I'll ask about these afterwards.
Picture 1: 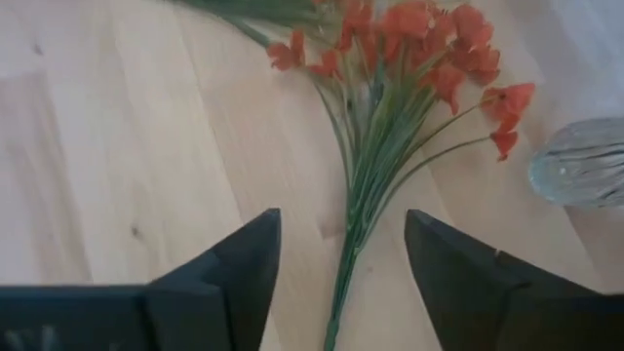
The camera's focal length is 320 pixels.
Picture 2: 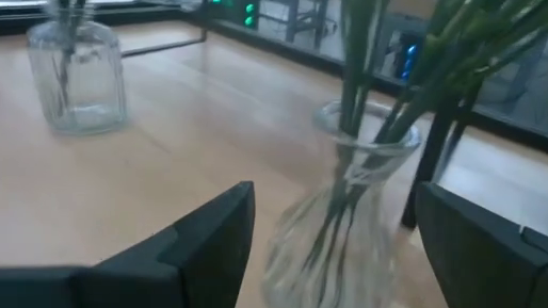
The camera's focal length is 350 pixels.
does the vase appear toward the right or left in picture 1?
Right
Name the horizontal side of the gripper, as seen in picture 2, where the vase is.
Left
